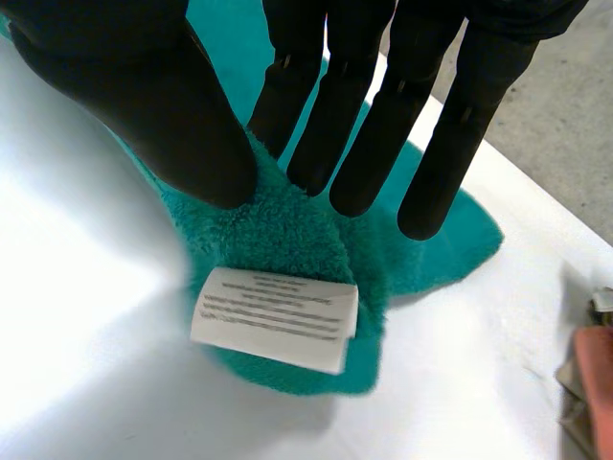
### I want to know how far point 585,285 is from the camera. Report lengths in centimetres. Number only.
39.4

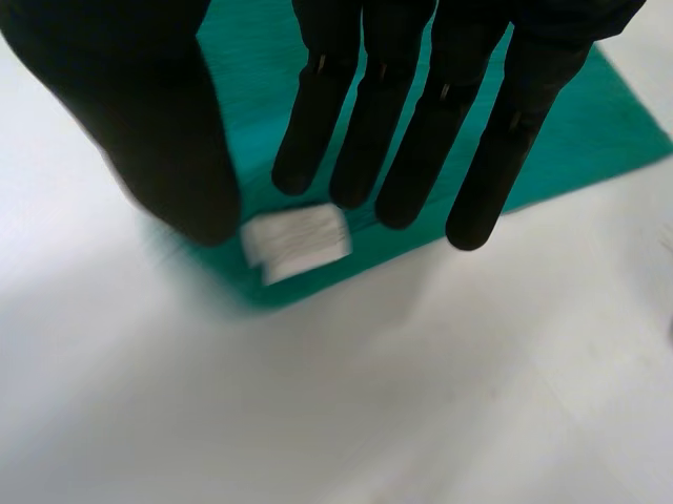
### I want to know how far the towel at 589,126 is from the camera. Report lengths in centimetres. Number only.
29.9

